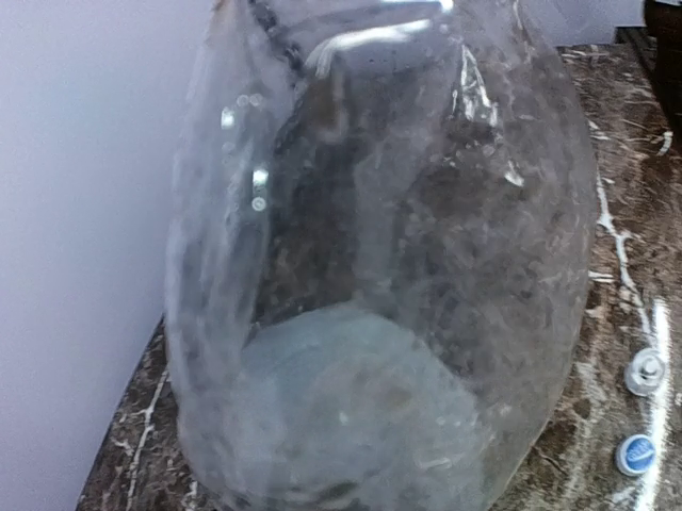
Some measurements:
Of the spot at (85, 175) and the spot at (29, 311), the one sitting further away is the spot at (85, 175).
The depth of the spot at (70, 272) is 449 millimeters.
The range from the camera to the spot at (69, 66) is 414 millimeters.
